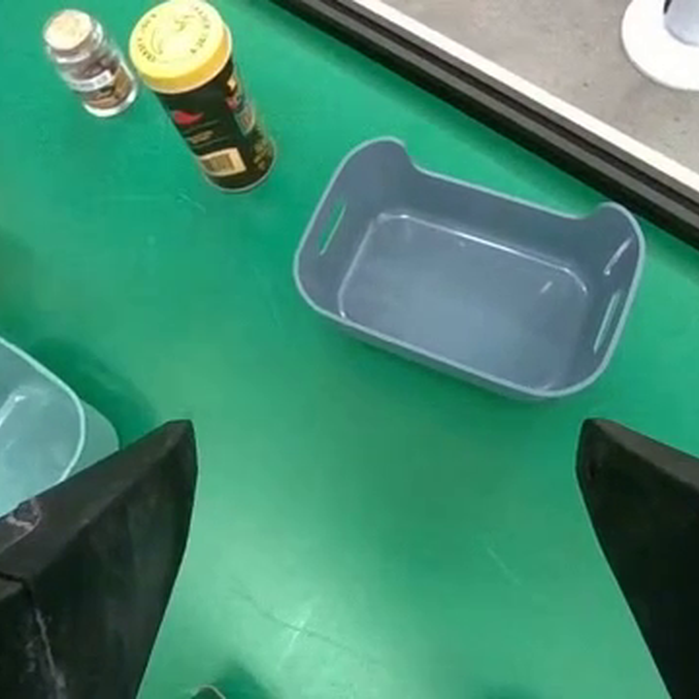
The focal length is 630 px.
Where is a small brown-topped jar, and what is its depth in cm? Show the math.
Position in the image: (84, 57)
Endpoints: (63, 80), (111, 47)
Apparent size = sqrt((111 - 63)**2 + (80 - 47)**2) = 58 px
Actual size ~ 3.8 cm
Depth = focal length * actual size / apparent size = 630 * 3.8 / 58 = 41.3 cm
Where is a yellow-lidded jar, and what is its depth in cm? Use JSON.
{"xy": [200, 88], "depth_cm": 31.5}
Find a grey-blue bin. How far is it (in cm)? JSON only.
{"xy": [472, 272], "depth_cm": 36.1}
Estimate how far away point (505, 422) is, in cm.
33.8
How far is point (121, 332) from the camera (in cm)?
38.6
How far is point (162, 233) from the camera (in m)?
0.40
